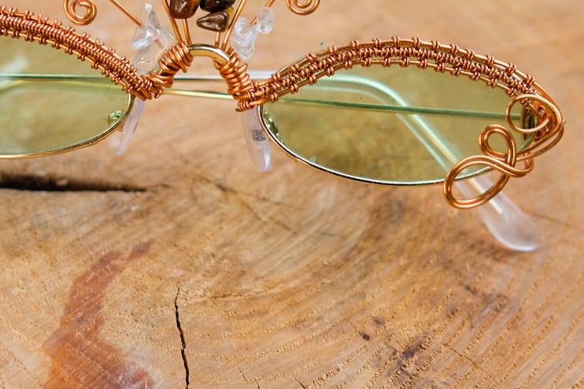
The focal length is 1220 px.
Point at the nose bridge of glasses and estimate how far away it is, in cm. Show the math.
Pixel: (227, 68)
Edges: (190, 44), (251, 90)
Span in the image = sqrt((251 - 190)^2 + (90 - 44)^2) = 76 px
Physical span: about 1.4 cm
Depth = focal length * physical span / span in the image = 1220 * 1.4 / 76 = 22.5 cm
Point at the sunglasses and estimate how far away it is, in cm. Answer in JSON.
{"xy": [285, 106], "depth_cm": 23.6}
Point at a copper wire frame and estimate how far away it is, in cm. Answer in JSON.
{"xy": [222, 55], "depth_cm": 22.4}
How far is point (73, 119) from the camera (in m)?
0.241
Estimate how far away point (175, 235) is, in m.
0.224
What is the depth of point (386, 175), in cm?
23.3
